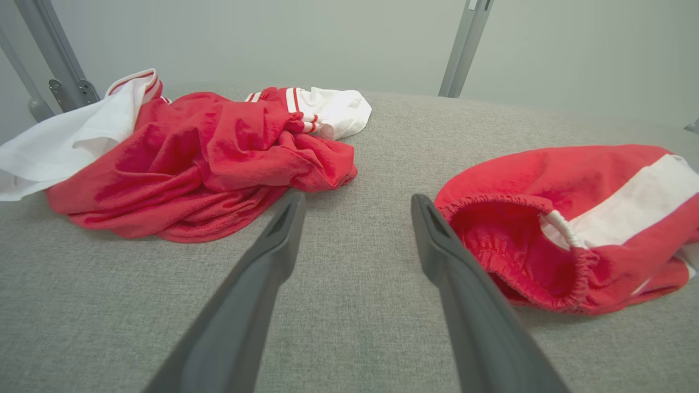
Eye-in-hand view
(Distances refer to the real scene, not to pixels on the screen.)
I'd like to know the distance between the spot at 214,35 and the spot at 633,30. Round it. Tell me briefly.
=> roughly 1.05 m
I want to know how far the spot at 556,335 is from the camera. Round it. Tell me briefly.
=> Estimated at 0.16 m.
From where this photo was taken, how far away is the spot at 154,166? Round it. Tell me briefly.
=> 0.19 m or so.
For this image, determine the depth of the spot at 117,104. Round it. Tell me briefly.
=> Maybe 0.20 m.
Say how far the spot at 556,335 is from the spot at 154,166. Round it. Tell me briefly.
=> It comes to 0.29 m.
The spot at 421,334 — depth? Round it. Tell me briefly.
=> About 0.15 m from the camera.
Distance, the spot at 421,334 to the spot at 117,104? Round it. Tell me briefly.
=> About 0.28 m.
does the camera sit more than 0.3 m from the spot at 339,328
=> No
